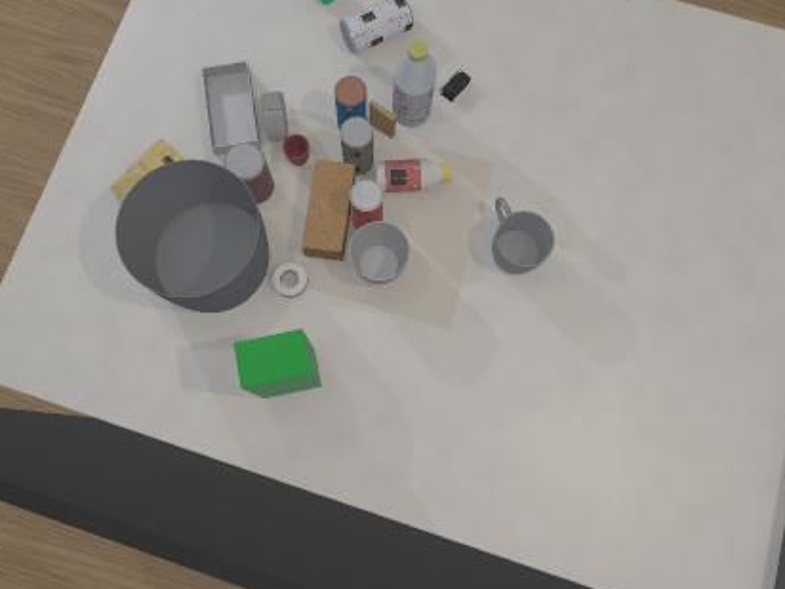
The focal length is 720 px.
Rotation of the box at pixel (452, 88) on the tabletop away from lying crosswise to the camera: 49 degrees
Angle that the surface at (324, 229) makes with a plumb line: 90 degrees
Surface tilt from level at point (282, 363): 0 degrees
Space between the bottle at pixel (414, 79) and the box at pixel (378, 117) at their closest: 1 in
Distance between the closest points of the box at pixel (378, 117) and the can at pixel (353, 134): 2 in
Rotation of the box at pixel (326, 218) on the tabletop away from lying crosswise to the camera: 83 degrees
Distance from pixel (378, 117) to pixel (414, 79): 5 in
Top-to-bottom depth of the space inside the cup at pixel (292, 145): 2 in
